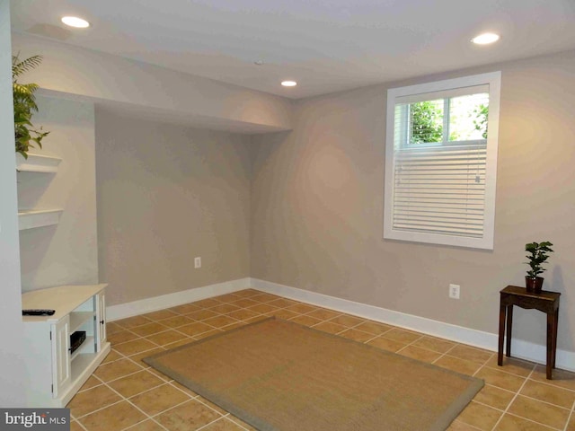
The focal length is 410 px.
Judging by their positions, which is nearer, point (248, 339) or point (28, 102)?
point (28, 102)

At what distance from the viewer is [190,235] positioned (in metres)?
4.78

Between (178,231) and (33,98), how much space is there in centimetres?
208

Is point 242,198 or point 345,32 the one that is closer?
point 345,32

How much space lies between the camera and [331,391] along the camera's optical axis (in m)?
2.72

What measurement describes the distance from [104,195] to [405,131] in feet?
9.86

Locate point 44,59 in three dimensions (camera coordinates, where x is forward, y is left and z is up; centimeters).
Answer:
(289, 173, 111)

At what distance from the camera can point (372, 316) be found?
13.8 ft

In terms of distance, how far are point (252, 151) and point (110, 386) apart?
3371 mm

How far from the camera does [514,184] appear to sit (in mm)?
3281

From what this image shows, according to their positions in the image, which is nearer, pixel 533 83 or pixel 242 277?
pixel 533 83

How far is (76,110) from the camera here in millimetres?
3268

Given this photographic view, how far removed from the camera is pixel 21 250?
2984mm

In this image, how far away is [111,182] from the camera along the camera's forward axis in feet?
13.3

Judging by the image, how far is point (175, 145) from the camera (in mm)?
4555

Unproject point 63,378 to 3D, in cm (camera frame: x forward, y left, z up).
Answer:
(252, 139, -101)

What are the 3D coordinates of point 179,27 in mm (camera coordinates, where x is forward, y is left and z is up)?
(2605, 693, 1205)

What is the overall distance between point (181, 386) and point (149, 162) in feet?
8.07

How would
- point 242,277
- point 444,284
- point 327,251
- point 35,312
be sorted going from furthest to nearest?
point 242,277 > point 327,251 > point 444,284 > point 35,312

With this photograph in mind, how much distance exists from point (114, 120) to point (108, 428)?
112 inches

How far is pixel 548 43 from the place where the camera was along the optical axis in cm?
285

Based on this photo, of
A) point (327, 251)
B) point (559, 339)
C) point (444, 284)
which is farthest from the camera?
point (327, 251)

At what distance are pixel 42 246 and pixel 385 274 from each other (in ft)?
9.97
